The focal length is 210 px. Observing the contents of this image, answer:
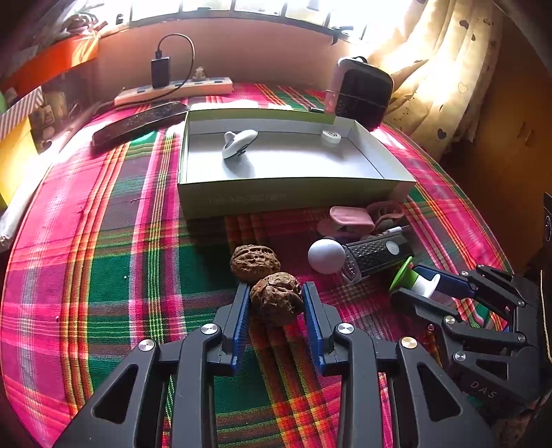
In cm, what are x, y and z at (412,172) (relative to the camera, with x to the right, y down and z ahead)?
(22.8, -10.4, 29.3)

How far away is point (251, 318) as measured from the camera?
0.121 m

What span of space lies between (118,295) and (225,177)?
13.6cm

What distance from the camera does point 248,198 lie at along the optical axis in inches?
6.04

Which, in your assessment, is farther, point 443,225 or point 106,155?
point 443,225

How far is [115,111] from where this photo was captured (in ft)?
0.918

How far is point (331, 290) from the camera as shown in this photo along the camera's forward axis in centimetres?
14.1

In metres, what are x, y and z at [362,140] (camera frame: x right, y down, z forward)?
(0.125, -0.136, 0.269)

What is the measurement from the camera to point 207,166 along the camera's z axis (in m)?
0.195

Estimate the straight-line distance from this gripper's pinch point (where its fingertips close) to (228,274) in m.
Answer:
0.033

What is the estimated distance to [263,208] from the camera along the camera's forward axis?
16.9 cm

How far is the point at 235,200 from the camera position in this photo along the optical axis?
0.497ft

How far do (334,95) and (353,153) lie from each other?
12.2 centimetres

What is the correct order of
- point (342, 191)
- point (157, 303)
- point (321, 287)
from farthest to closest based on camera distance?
point (342, 191)
point (321, 287)
point (157, 303)

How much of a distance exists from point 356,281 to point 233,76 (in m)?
0.586

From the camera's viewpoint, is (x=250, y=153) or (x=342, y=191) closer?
(x=342, y=191)

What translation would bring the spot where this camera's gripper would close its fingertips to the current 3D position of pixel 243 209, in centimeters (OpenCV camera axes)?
(-2.5, -5.4, 3.1)

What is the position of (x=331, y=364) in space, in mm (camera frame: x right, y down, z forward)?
(20, 46, 63)

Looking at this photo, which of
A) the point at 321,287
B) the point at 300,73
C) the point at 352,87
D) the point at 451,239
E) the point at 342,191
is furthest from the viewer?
the point at 300,73

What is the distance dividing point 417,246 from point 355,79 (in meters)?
0.277

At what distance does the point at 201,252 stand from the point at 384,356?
126mm

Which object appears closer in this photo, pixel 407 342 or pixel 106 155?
pixel 407 342

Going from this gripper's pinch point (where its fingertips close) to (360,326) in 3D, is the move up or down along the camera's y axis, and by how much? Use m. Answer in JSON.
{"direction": "down", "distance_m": 0.028}

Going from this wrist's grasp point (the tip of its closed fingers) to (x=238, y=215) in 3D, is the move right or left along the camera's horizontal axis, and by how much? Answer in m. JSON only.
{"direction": "left", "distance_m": 0.030}

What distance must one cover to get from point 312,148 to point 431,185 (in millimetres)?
219

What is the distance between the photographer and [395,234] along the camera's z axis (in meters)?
0.160

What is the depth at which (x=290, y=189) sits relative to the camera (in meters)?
0.159
